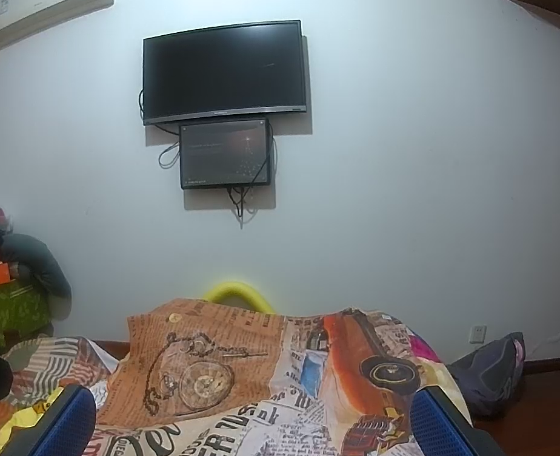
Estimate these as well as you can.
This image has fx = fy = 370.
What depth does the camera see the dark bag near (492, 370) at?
roughly 134 cm

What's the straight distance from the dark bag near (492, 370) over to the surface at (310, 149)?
roughly 125 cm

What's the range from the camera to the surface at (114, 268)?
roughly 172 cm

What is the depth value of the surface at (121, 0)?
roughly 160 cm

